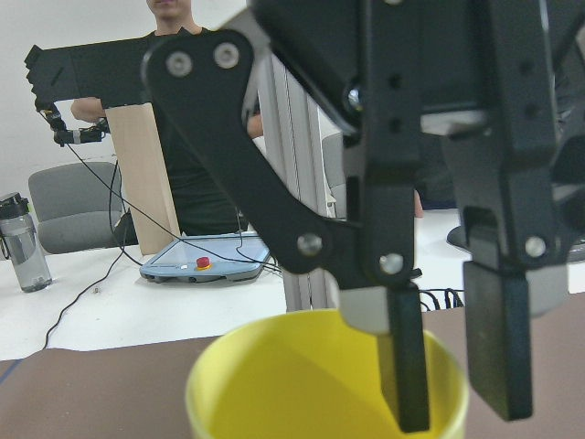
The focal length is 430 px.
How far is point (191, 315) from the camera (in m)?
0.83
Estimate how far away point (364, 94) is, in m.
0.10
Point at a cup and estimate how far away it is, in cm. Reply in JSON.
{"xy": [303, 384], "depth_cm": 16.2}
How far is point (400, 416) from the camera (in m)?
0.12
